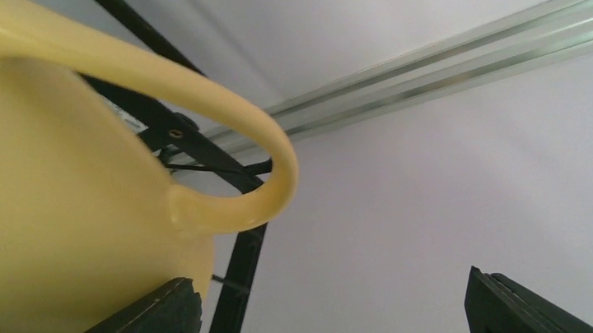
**Is the handle at (26, 31) farther right than the robot hand?
A. No B. Yes**
A.

**Given a maximum fingertip travel of 2.9cm, is the glossy yellow ceramic mug at (96, 230) out of reach of the gripper?
A. No B. Yes**
B.

**In the image, is the handle at (26, 31) up or down from the glossy yellow ceramic mug at (96, 230)?
A. up B. down**
A.

